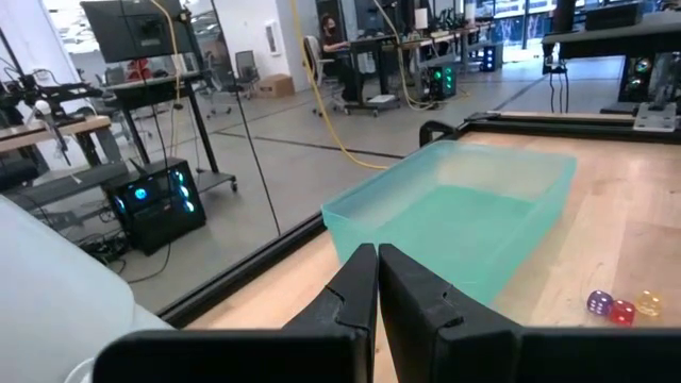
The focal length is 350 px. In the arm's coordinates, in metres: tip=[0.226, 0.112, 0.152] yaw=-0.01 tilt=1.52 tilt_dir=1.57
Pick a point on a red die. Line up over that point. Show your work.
Red die: pixel (623, 309)
Spot straight below the gripper: below the image
Gap right in the image: about 0.184 m
Gap up in the image: about 0.112 m
Image right, in the arm's axes = (cos(yaw), sin(yaw)) = (cos(-0.01), sin(-0.01)) = (1.000, -0.010)
Image up, in the arm's axes = (-sin(yaw), cos(yaw)) = (0.010, 1.000)
Move = gap right * image right + gap up * image up = 0.184 * (1.000, -0.010) + 0.112 * (0.010, 1.000) = (0.185, 0.110) m
Target = tip + move = (0.226, 0.112) + (0.185, 0.110) = (0.411, 0.222) m
Length of the move = sqrt(0.185^2 + 0.110^2) = 0.215 m
Lined up before the move (within 0.02 m)? 0.215 >= 0.02, so no
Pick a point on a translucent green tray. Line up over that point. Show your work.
Translucent green tray: pixel (462, 205)
Spot straight below the gripper: below the image
Gap right in the image: about 0.129 m
Gap up in the image: about 0.323 m
Image right, in the arm's axes = (cos(yaw), sin(yaw)) = (cos(-0.01), sin(-0.01)) = (1.000, -0.010)
Image up, in the arm's axes = (-sin(yaw), cos(yaw)) = (0.010, 1.000)
Move = gap right * image right + gap up * image up = 0.129 * (1.000, -0.010) + 0.323 * (0.010, 1.000) = (0.132, 0.322) m
Target = tip + move = (0.226, 0.112) + (0.132, 0.322) = (0.358, 0.434) m
Length of the move = sqrt(0.132^2 + 0.322^2) = 0.348 m
Lined up before the move (within 0.02 m)? 0.348 >= 0.02, so no
